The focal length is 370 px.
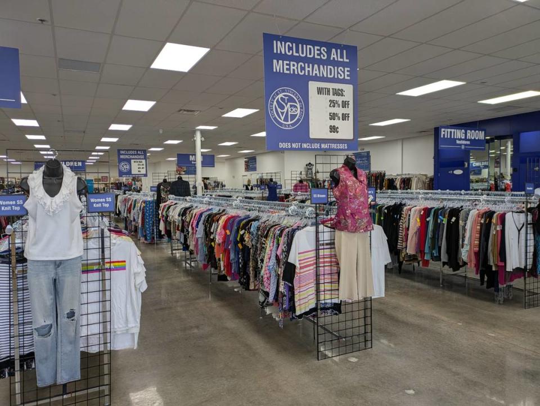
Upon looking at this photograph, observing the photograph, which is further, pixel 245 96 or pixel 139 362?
pixel 245 96

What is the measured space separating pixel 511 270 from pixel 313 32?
383 centimetres

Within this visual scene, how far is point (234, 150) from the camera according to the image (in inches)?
771

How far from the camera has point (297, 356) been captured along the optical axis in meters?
3.60

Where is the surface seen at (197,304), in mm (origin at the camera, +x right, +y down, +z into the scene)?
(-1014, 1428, 5168)

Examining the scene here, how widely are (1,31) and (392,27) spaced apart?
14.9 feet

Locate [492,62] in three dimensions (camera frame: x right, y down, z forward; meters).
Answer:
(3.56, -2.25, 5.89)

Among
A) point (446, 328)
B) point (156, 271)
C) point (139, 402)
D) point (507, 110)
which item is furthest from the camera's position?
point (507, 110)

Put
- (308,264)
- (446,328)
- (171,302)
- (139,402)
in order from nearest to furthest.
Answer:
(139,402) → (308,264) → (446,328) → (171,302)

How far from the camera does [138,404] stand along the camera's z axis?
9.43 ft

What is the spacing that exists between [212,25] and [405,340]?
13.4 ft

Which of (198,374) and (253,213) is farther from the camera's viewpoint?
(253,213)

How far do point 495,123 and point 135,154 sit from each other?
12.4 meters

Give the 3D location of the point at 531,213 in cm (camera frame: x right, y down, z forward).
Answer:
(332, 14, 469)

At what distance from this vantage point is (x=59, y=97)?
730 cm

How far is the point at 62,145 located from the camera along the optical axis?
15.1 m

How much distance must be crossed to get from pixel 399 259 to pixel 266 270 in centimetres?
322

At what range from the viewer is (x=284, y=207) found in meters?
4.43

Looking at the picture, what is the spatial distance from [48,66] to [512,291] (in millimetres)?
7429

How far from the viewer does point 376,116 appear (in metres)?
10.6

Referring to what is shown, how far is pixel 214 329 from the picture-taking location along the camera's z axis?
4.30 metres

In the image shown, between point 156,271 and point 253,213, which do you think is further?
point 156,271

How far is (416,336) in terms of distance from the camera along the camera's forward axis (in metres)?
3.98
